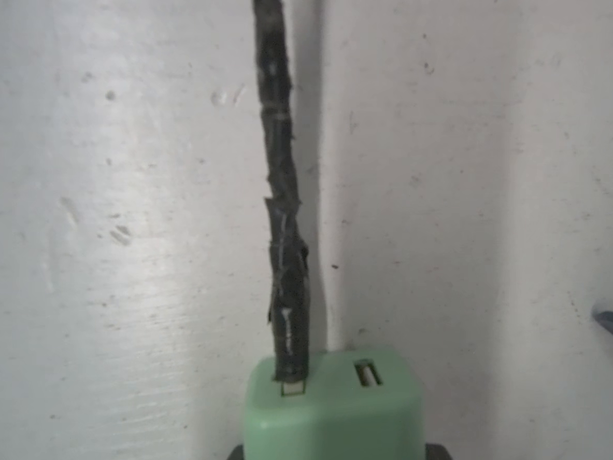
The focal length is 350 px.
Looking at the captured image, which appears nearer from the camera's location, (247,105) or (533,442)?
(247,105)

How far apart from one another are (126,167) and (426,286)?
0.080 meters

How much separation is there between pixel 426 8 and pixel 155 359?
102 mm

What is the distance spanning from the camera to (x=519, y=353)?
10.4cm

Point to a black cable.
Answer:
(279, 159)

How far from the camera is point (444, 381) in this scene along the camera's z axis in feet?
0.331

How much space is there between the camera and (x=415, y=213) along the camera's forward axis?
9.2 centimetres

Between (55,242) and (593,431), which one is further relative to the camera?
(593,431)

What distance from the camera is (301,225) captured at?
86 millimetres

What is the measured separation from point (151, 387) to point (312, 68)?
8.2 centimetres

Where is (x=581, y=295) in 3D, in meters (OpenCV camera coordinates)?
(0.085, 0.019, 0.105)

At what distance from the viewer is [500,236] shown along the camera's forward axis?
0.097m

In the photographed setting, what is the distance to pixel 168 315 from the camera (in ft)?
0.277

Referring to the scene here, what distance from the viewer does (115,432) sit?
0.086m

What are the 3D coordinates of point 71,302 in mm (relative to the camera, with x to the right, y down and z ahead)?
(-54, 16, 80)

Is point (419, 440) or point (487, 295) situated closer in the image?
point (419, 440)

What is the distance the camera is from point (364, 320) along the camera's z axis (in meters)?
0.093
